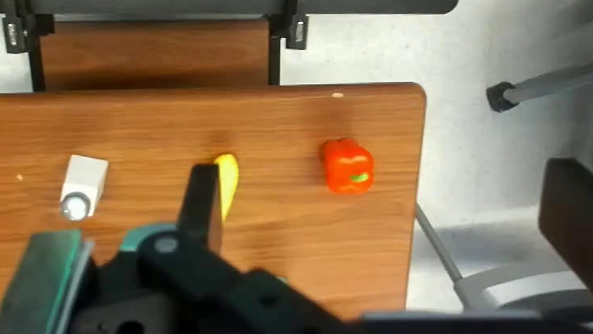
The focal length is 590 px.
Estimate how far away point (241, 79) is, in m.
1.197
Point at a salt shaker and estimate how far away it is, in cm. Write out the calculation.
Position in the image: (82, 185)
Endpoints: (62, 184), (103, 193)
Apparent size = sqrt((103 - 62)^2 + (193 - 184)^2) = 42 px
Physical size: about 3.5 cm
Depth = focal length * physical size / apparent size = 590 * 3.5 / 42 = 49.2 cm
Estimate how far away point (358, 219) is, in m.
0.628
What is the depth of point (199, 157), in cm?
58.1
